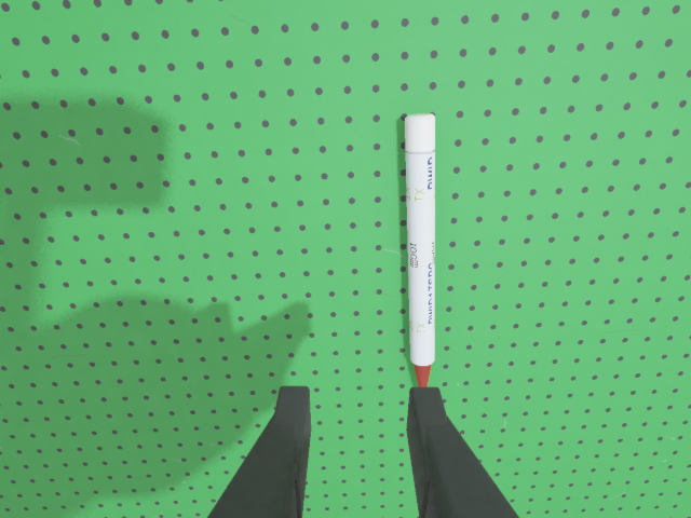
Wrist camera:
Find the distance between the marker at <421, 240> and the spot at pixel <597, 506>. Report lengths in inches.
About 8.5 in, straight-line.
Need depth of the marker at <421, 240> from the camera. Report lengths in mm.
179 mm or so.
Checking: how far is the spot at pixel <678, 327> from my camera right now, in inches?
8.3 in or so.
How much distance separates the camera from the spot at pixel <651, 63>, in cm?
Its depth is about 16.5 cm.
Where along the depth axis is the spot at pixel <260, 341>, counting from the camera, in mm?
The camera is 211 mm from the spot at pixel <260, 341>.
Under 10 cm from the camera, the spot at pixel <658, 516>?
No.
